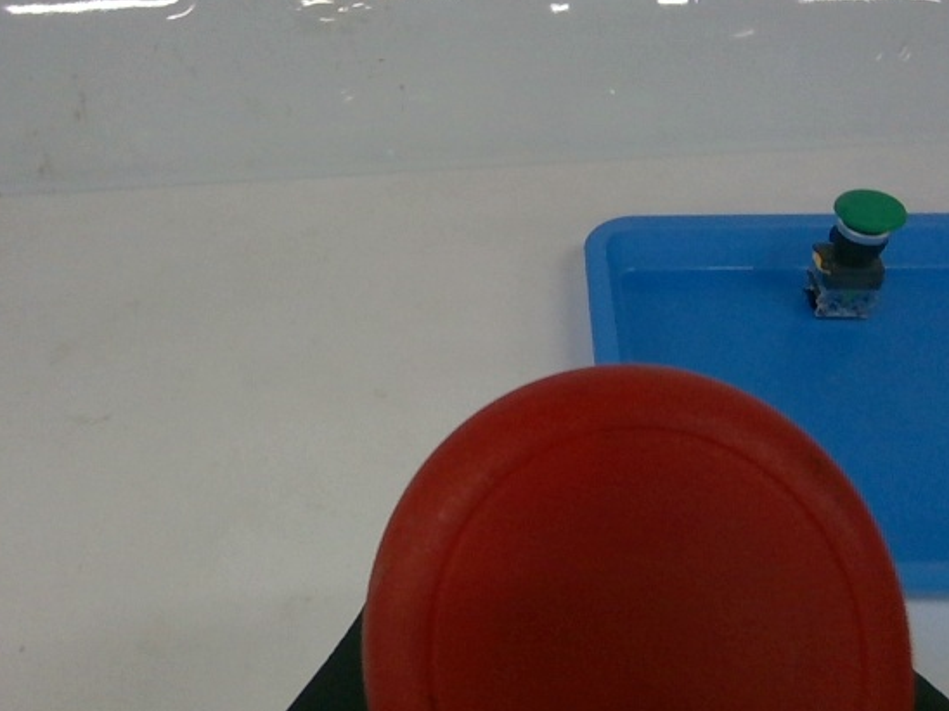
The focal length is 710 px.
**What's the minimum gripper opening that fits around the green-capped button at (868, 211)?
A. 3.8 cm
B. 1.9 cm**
A

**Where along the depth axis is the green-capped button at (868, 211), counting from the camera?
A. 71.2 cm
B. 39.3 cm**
B

